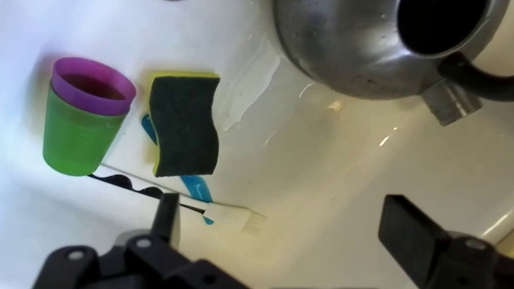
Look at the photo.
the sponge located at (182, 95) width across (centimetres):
6.7
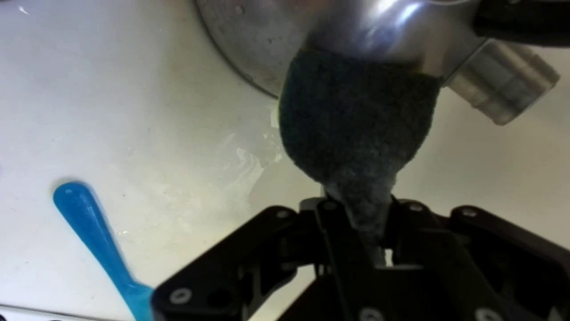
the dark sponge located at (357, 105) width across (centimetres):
5.6
